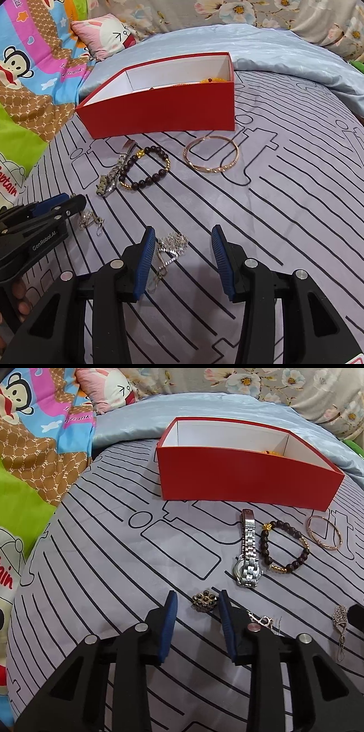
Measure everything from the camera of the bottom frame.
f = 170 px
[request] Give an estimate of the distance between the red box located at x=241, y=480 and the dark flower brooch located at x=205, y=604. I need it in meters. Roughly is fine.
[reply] About 0.13 m.
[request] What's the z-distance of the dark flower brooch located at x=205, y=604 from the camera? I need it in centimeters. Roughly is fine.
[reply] About 12 cm.
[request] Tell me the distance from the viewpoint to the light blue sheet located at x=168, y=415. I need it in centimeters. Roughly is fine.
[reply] About 36 cm.
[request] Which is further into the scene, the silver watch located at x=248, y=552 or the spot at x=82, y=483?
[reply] The spot at x=82, y=483.
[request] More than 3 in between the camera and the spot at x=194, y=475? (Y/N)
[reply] Y.
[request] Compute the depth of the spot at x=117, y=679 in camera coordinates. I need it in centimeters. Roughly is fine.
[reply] About 5 cm.
